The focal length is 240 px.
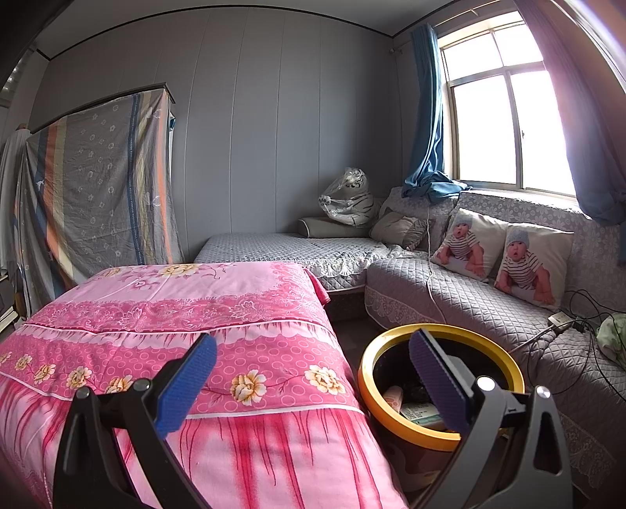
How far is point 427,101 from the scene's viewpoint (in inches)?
59.24

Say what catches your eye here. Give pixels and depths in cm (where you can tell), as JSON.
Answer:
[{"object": "trash bin", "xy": [366, 376], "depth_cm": 29.9}, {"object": "sofa", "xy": [450, 298], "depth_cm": 79.0}, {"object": "power strip", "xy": [563, 319]}]

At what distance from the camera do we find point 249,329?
1.167ft

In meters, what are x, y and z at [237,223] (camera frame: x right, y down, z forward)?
(-0.659, -0.377, 2.015)

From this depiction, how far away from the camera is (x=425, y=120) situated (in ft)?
5.165

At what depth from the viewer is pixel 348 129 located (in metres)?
2.080

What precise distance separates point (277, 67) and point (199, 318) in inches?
92.92

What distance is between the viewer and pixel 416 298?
3.063ft

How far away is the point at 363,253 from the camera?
4.621 ft

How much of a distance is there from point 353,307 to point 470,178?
1.592m

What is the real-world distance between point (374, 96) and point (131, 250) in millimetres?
2648

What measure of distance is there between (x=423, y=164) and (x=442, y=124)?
50.2 centimetres

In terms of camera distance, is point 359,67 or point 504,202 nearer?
point 504,202

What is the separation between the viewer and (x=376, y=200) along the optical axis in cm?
213.9

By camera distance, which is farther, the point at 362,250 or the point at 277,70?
the point at 277,70

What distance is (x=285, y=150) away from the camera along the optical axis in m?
1.962

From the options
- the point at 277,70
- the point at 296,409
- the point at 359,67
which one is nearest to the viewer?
the point at 296,409

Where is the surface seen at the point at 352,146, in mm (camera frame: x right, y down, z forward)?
(392, -1184, 2142)
